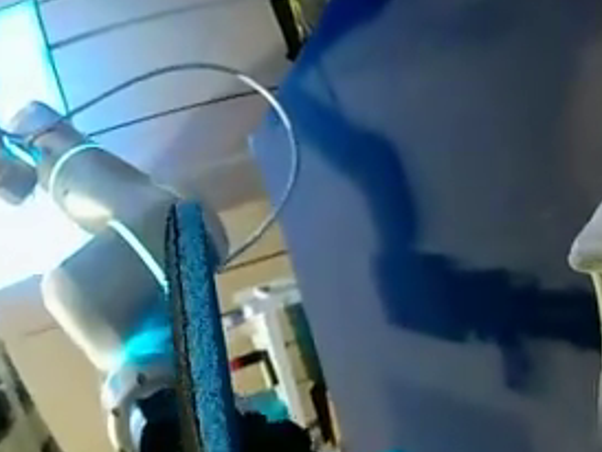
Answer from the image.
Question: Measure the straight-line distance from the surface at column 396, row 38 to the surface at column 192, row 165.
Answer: 181.8 cm.

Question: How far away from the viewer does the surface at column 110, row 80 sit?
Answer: 203.7 cm.

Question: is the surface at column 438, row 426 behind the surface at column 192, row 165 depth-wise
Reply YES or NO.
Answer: NO.

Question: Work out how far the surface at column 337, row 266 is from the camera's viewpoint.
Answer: 76.7 cm.

